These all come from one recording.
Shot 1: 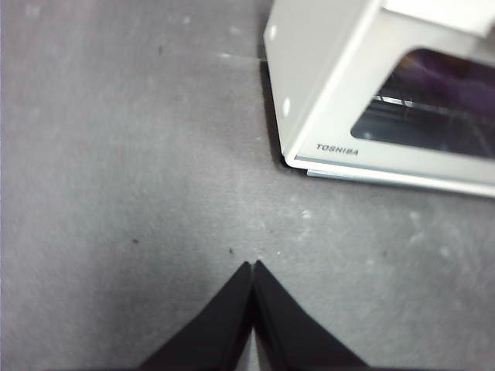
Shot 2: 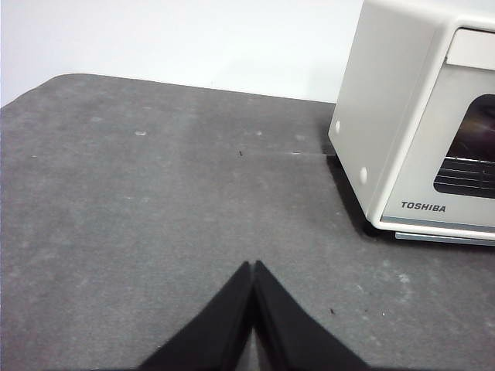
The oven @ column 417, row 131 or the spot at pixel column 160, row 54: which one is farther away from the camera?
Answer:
The spot at pixel column 160, row 54.
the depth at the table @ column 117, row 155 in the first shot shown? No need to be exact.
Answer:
31 cm.
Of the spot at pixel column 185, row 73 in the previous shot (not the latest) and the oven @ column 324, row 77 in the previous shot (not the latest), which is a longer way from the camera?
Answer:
The spot at pixel column 185, row 73 in the previous shot (not the latest).
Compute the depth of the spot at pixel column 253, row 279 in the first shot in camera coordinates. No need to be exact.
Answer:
11 cm.
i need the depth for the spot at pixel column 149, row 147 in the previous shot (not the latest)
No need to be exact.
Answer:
32 cm.
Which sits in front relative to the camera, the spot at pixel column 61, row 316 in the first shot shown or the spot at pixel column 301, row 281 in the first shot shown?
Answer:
The spot at pixel column 61, row 316 in the first shot shown.
